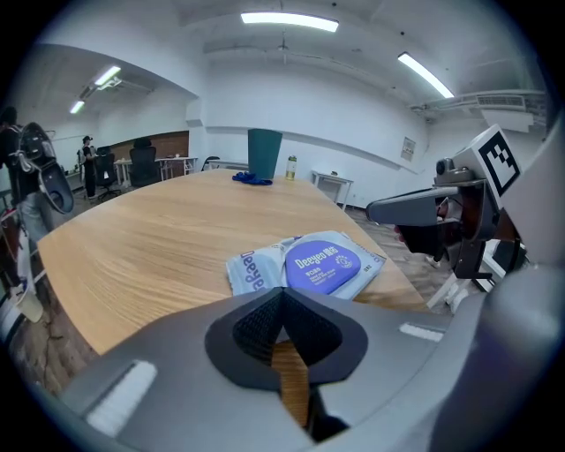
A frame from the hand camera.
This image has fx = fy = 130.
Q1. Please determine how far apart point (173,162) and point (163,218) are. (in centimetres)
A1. 370.9 cm

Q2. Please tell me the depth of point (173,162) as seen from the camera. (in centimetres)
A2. 261.6 cm

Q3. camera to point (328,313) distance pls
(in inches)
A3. 2.4 in

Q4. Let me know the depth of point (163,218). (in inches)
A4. 8.9 in

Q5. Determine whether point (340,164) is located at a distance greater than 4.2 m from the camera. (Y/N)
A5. N

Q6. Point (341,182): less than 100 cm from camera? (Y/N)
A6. N

